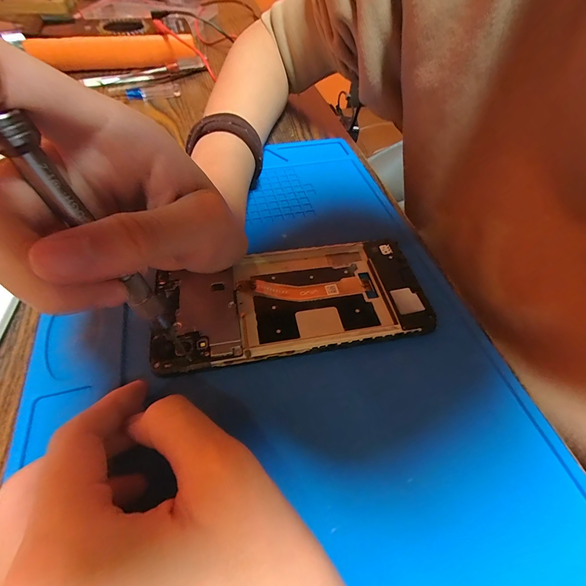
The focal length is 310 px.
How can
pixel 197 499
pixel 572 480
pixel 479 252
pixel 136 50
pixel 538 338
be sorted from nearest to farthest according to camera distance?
1. pixel 197 499
2. pixel 572 480
3. pixel 538 338
4. pixel 479 252
5. pixel 136 50

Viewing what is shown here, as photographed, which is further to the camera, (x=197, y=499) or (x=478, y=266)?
(x=478, y=266)

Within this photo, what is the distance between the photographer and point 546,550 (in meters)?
0.121

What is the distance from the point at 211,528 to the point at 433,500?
9.8cm

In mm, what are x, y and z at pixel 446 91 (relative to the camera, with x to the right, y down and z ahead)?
(109, -143, 222)

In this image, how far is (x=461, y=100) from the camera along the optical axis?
0.735 ft

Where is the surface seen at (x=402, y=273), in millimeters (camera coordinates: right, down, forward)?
(66, -12, 187)

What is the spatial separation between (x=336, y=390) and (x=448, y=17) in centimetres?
24.0

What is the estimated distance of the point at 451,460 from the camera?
14.1cm

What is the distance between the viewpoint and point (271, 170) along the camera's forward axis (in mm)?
257

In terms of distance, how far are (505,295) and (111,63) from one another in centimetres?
48.4

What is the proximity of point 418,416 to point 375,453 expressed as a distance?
2.9 cm

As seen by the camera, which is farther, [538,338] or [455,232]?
[455,232]

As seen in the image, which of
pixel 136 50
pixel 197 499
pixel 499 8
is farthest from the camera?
pixel 136 50

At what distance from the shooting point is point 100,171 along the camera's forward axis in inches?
3.84

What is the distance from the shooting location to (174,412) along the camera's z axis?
0.106m

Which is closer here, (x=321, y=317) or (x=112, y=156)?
(x=112, y=156)

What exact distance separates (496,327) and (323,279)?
7.05 inches

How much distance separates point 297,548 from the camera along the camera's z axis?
0.082 m

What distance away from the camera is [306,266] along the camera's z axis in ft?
0.638

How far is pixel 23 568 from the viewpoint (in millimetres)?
66

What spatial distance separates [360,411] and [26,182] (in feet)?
0.492

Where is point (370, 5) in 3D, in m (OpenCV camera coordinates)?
(0.052, -0.192, 0.208)
